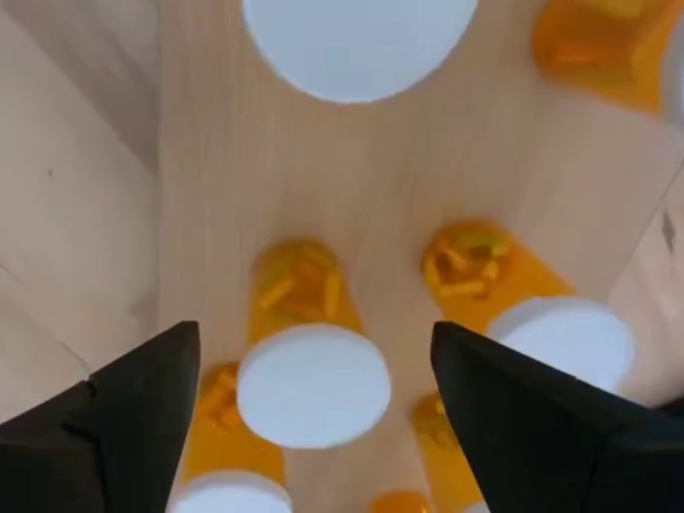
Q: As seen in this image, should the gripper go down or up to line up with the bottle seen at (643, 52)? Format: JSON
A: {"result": "up"}
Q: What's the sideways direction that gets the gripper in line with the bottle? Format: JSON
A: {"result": "right"}
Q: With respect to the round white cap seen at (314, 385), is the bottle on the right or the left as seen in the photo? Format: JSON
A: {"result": "right"}
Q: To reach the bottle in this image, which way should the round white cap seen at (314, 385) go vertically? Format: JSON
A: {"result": "up"}
